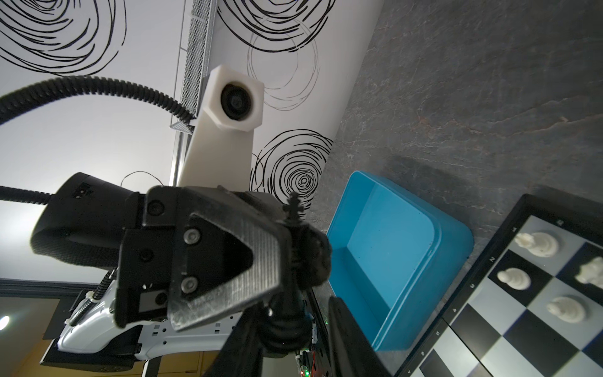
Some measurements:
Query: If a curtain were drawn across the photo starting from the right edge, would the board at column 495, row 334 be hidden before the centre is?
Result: Yes.
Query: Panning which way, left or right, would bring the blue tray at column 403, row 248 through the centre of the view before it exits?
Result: Right.
